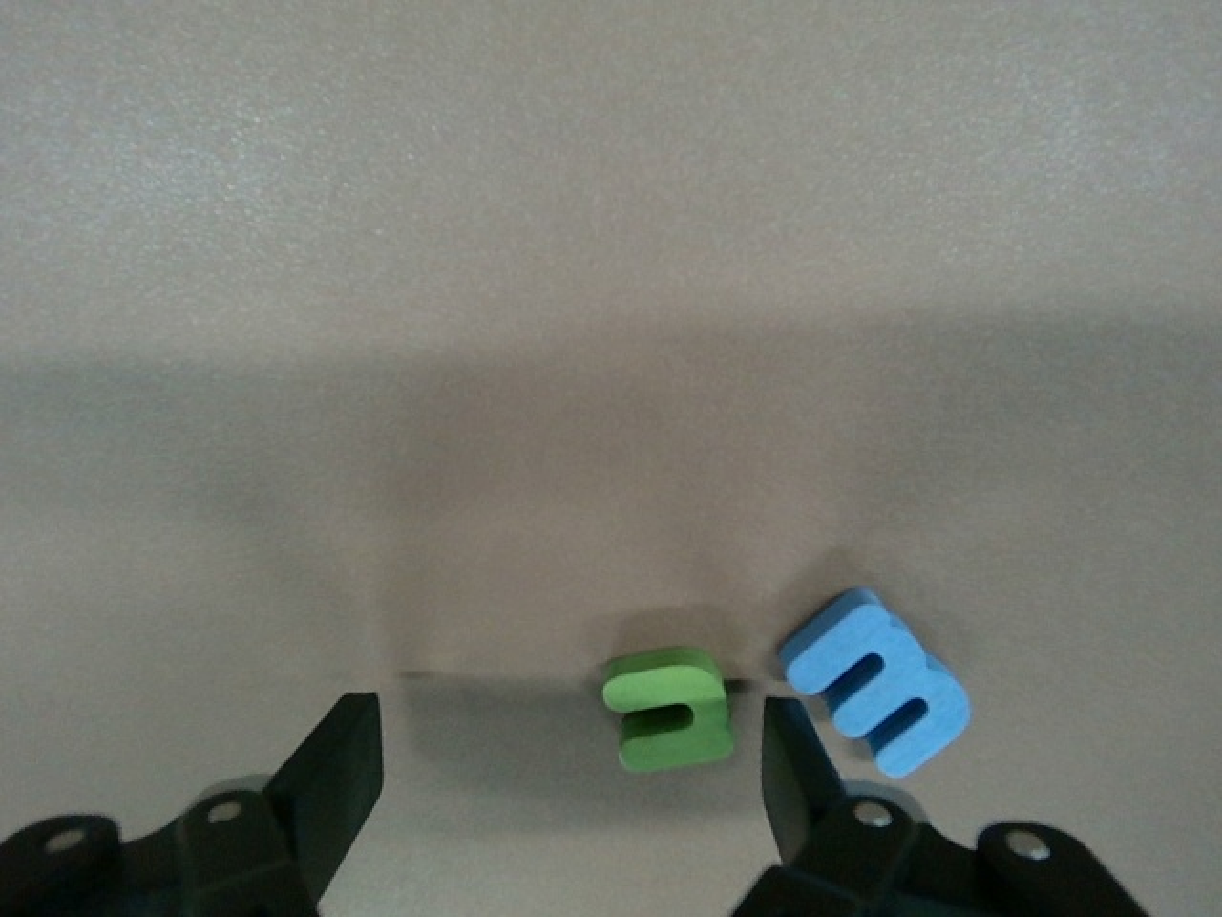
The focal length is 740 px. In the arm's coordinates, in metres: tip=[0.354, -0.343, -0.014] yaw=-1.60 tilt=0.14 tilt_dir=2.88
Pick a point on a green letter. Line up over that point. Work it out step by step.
Green letter: pixel (671, 705)
Going straight down, the gripper lands at: (570, 746)
Error right in the picture ≈ 0.023 m
Error up in the picture ≈ 0.013 m
Picture right, in the arm's axes = (cos(yaw), sin(yaw)) = (cos(-1.60), sin(-1.60)) = (-0.029, -1.000)
Picture up, in the arm's axes = (-sin(yaw), cos(yaw)) = (1.000, -0.029)
Move = error right × picture right + error up × picture up = 0.023 × (-0.029, -1.000) + 0.013 × (1.000, -0.029) = (0.012, -0.023) m
Goal = tip + move = (0.354, -0.343) + (0.012, -0.023) = (0.366, -0.366) m
Length of the move = √(0.012² + (-0.023)²) = 0.026 m
Lined up already (within 0.02 m)? 0.026 ≥ 0.02, so no
